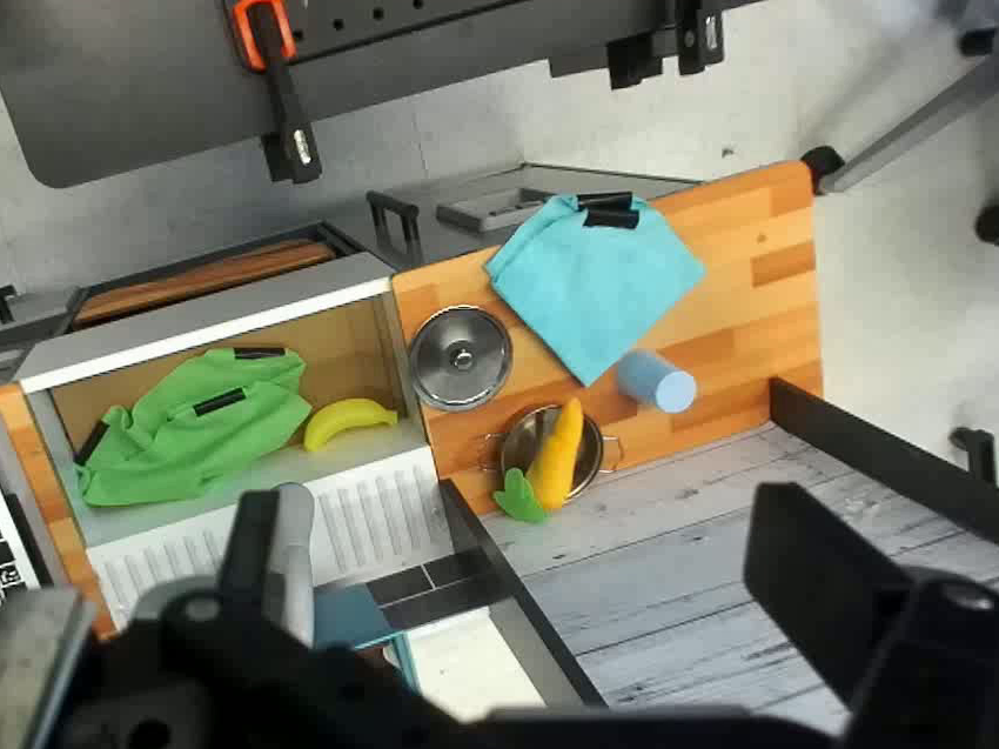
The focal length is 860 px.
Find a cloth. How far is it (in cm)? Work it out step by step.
Location: (590, 283)
Edges: (531, 329), (656, 212)
Size in pixels = sqrt((656 - 531)^2 + (329 - 212)^2) = 171 px
Real size ≈ 14.5 cm
Distance from the camera = focal length * real size / size in pixels = 860 * 14.5 / 171 = 72.9 cm
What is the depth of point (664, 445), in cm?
81.1
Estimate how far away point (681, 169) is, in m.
1.322
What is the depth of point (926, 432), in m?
1.541
